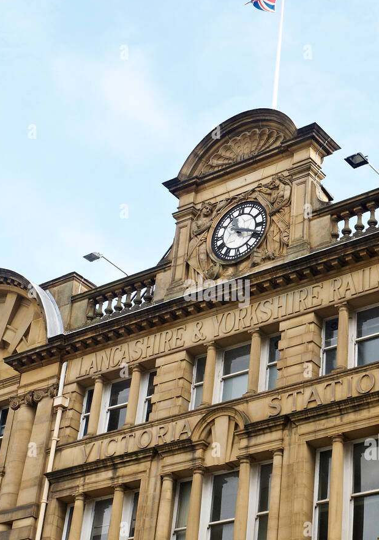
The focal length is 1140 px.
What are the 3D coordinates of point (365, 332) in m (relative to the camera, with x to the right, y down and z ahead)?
(3.98, 1.41, 25.77)

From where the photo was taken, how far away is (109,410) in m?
29.7

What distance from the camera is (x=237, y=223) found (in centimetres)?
2945

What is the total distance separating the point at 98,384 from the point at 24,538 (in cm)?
439

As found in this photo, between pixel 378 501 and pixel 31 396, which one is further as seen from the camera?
pixel 31 396

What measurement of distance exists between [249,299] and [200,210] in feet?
12.9

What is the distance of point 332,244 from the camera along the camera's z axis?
87.6 ft

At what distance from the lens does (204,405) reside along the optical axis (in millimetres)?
26901

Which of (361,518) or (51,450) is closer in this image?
(361,518)

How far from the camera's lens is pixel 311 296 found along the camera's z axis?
26.5 metres

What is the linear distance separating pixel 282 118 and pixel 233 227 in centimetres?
310

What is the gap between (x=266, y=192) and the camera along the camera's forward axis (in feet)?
95.7

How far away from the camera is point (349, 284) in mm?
25946

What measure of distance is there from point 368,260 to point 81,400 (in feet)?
29.7

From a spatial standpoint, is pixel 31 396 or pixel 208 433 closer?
pixel 208 433

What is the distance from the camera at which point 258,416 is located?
25663 millimetres

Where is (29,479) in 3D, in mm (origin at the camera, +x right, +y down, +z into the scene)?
(-4101, 5385, 29244)

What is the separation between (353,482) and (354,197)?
23.4 ft

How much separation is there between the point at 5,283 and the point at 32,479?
6.86m

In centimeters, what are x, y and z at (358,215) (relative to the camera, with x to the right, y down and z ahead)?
(401, -129, 2712)

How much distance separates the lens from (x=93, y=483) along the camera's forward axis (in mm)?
27863
